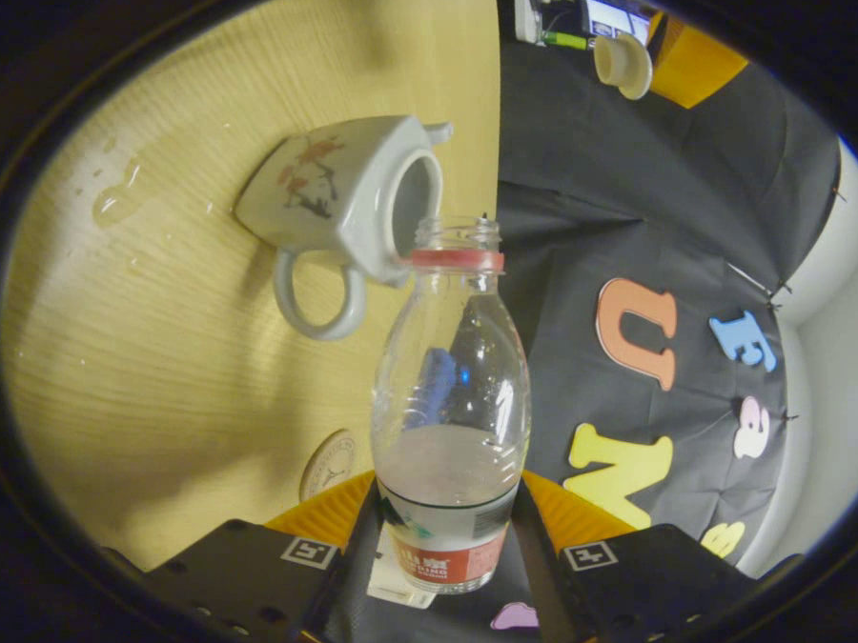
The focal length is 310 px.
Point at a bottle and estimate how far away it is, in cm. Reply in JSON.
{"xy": [453, 388], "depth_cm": 9.2}
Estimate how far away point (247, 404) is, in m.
0.15
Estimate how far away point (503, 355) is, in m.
0.10
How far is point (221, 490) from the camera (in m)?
0.13
